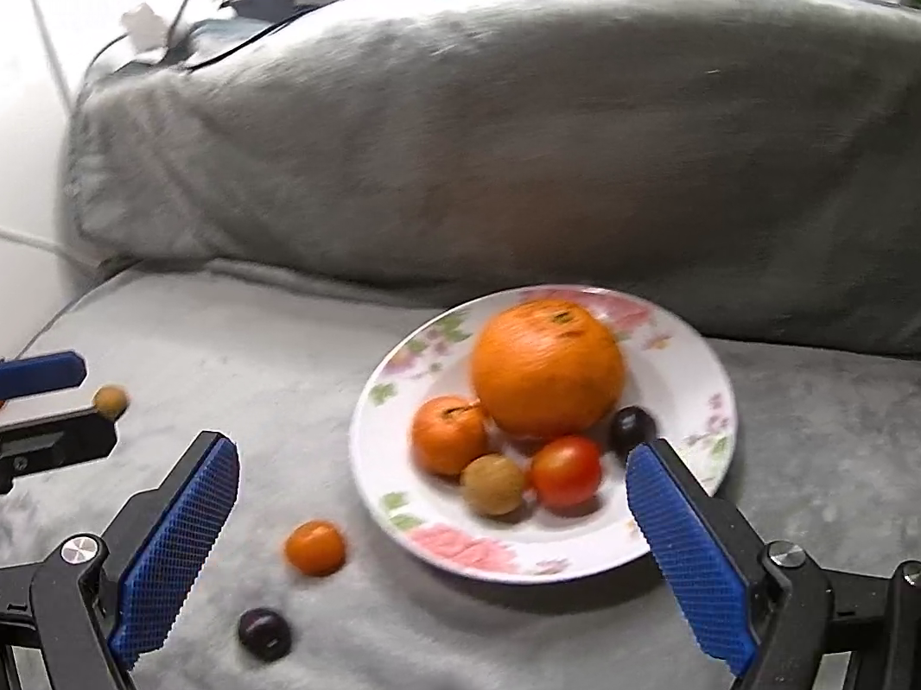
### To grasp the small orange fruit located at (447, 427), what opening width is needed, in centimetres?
About 3.5 centimetres

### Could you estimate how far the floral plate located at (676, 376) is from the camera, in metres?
About 0.243 metres

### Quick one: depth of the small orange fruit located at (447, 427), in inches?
About 9.2 inches

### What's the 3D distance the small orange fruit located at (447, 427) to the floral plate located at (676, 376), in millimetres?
About 117 millimetres

